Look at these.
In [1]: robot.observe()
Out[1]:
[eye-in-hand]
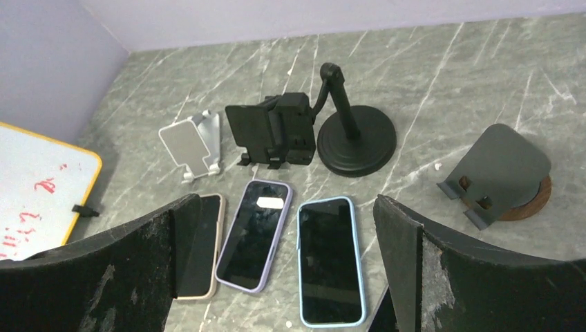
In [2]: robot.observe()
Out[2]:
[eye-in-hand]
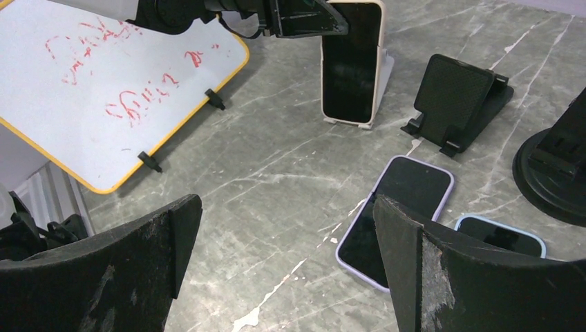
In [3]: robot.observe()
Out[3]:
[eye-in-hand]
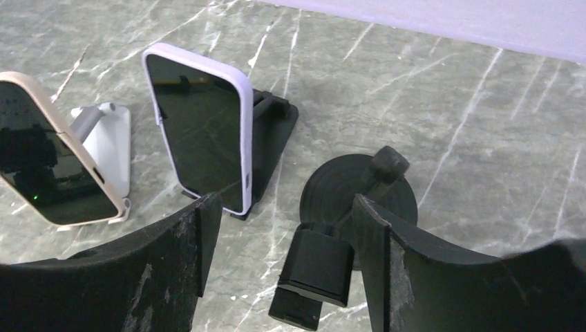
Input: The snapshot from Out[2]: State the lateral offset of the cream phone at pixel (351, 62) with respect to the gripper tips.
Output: 7.0 centimetres to the right
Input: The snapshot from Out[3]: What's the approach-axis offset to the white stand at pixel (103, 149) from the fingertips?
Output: 13.9 centimetres
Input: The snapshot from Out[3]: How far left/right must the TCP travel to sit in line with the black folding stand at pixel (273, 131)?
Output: 2.2 centimetres to the left
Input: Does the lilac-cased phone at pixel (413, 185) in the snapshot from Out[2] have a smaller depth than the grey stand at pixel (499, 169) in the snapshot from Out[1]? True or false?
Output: false
